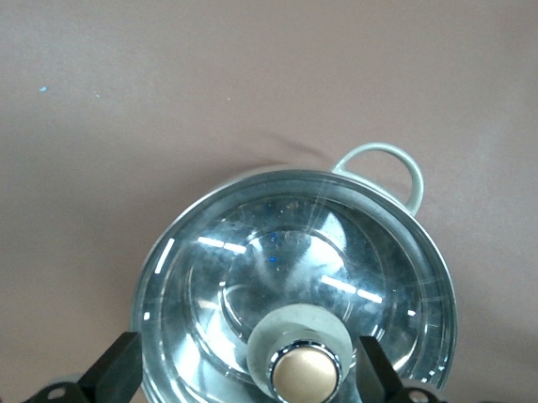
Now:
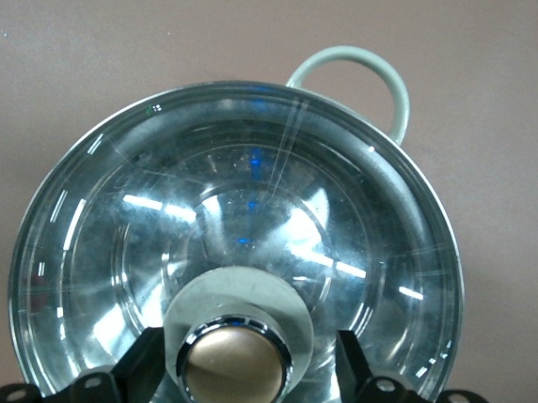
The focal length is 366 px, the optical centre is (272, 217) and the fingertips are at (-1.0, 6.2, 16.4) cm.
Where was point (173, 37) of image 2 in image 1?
[232, 101]
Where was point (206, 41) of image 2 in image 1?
[259, 105]
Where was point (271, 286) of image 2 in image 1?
[325, 318]
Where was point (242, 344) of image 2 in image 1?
[310, 359]
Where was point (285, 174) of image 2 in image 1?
[318, 219]
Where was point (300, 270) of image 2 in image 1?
[329, 297]
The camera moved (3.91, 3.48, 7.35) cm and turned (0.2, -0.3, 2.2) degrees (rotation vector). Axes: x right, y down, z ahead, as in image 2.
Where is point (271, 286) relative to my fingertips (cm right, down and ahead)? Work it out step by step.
In image 1: (325, 318)
Lens distortion: small
With the camera's turn undone = (325, 318) rotated by (-0.2, 0.3, -2.2) degrees = (331, 317)
Disparity in x = 331 - 271 = 60 px
Pixels from centre = 331 - 272 = 59 px
Depth = (focal length * move right - pixels from centre * move ahead) / disparity = (366 * 3.91 - 59 * 7.35) / 60 = (1431.06 - 433.65) / 60 = 997.41 / 60 = 16.6 cm
Right of the camera = (x - centre x) * depth / focal length = (271 - 272) * 16.6 / 366 = 0.0 cm
Down from the camera = (y - centre y) * depth / focal length = (286 - 217) * 16.6 / 366 = 3.1 cm
From the fingertips = (right, down, depth) - fingertips = (0.0, 3.1, 16.6) - (-1.0, 6.2, 16.4) = (1.0, -3.1, 0.2) cm
Is that point where the fingertips would close? no
